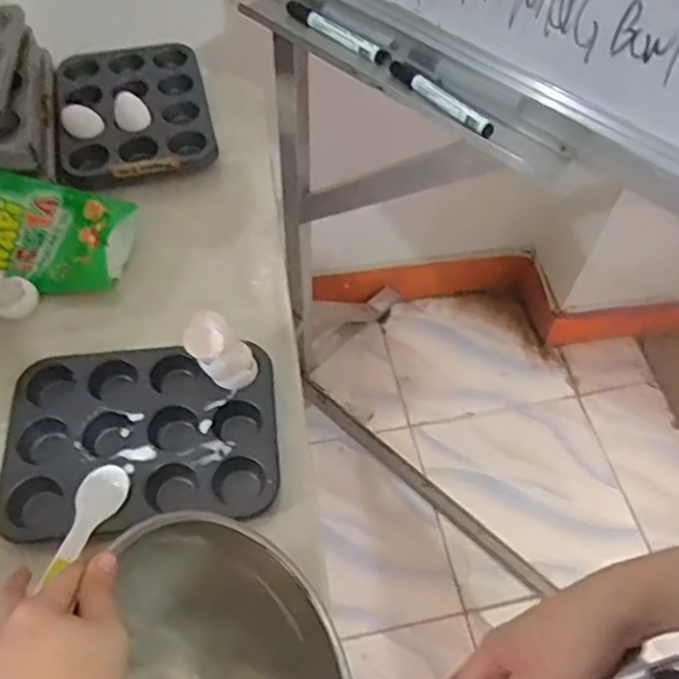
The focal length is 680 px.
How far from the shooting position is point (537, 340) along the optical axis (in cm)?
157.9

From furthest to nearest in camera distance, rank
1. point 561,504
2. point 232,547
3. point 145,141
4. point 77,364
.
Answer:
point 561,504, point 145,141, point 77,364, point 232,547

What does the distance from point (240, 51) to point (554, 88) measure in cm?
56.8

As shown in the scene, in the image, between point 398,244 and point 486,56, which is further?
point 398,244

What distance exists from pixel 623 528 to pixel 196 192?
1010 mm

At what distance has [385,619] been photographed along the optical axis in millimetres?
1229

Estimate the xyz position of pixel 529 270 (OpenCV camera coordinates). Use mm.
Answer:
(419, -152, 1502)

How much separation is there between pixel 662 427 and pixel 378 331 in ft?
2.151

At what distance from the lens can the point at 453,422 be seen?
1.458m

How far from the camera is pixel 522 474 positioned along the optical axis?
1396 millimetres

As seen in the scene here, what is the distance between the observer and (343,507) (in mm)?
1347

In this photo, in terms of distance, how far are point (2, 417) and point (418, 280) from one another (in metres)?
1.057

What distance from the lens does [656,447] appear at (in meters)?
1.445

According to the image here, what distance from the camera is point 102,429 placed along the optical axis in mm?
671

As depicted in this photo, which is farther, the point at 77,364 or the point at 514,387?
the point at 514,387

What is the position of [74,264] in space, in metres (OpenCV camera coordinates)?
(-0.287, -0.081, 0.745)

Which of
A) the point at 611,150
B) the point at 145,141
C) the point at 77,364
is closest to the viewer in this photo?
the point at 611,150

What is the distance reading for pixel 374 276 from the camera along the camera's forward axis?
1.582 metres

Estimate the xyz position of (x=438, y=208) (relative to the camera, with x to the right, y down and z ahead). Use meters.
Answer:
(0.196, -0.258, 1.349)

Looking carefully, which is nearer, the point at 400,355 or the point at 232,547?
the point at 232,547

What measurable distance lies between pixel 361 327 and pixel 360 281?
0.131m

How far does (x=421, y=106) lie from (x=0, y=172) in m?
0.481

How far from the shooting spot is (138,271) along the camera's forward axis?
30.89 inches
